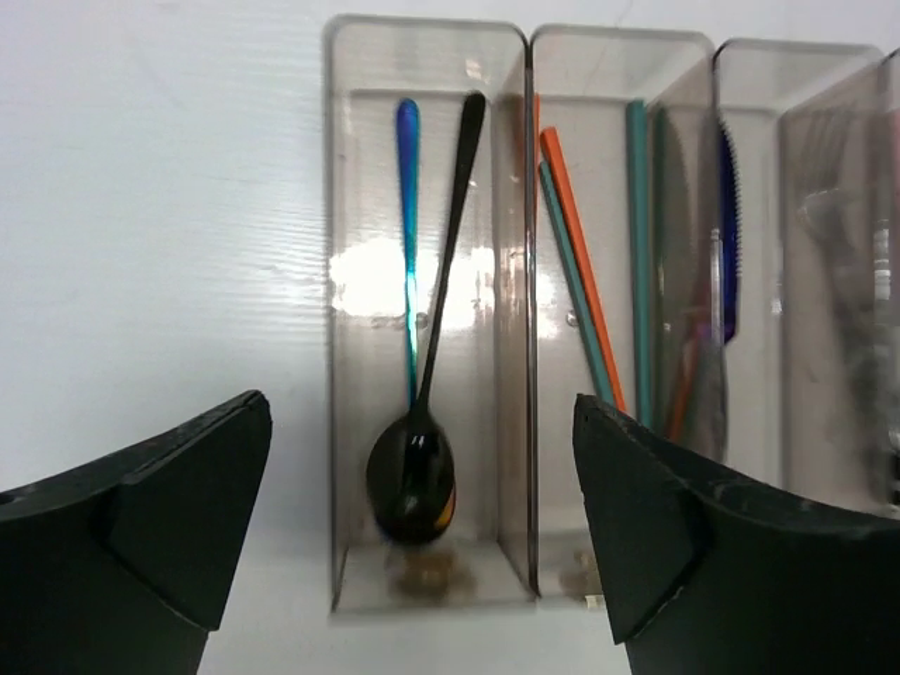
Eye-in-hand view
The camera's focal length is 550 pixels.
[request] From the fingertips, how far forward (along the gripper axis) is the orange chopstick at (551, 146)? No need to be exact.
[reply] around 17 cm
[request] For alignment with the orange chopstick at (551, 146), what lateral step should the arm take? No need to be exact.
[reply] right: 6 cm
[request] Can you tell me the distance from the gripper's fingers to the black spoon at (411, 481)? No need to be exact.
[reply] around 10 cm
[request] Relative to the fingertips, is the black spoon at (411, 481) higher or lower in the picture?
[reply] lower
